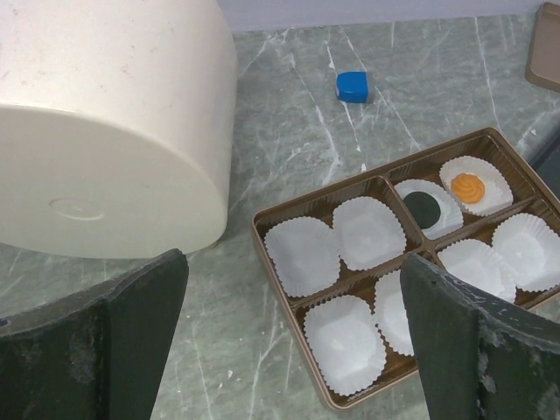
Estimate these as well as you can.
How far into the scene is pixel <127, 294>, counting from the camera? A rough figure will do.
4 inches

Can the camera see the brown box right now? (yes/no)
Yes

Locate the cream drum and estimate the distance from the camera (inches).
<78, 114>, 8 inches

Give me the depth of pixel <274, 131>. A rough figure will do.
20 inches

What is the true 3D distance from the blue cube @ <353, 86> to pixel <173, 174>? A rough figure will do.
14 inches

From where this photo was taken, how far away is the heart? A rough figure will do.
The camera can't see the heart from here.

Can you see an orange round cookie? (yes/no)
Yes

